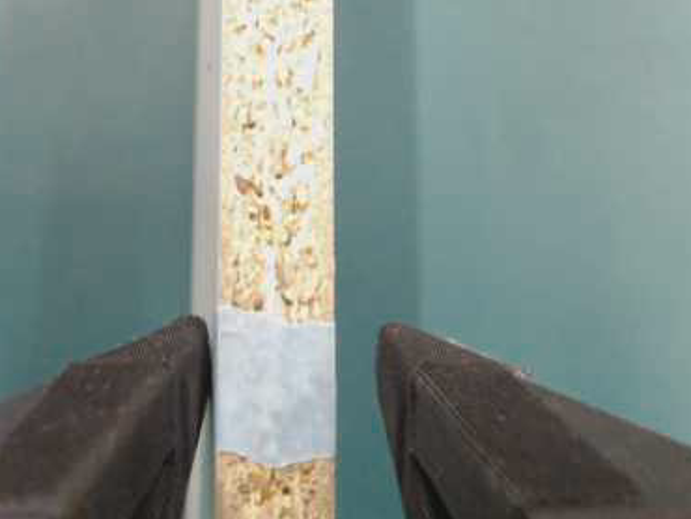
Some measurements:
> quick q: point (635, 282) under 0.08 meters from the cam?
no
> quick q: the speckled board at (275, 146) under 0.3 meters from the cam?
yes
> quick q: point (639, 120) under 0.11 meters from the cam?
no
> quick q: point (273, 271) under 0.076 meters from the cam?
no
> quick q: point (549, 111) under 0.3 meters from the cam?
yes
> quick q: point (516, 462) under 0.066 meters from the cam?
no
